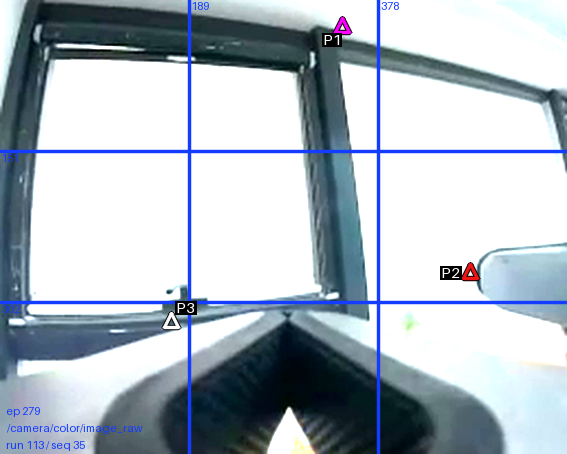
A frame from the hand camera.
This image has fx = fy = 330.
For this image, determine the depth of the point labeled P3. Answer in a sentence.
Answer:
The camera sees the point labeled P3 at a depth of 79.8 cm.
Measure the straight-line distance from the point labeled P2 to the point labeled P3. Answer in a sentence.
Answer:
Measured in 3D, the distance from the point labeled P2 to the point labeled P3 is 104.6 cm.
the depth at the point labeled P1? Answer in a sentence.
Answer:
The point labeled P1 has a depth from the camera of 94.0 cm.
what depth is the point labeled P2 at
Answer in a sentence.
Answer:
The camera depth at the point labeled P2 is 119.9 cm.
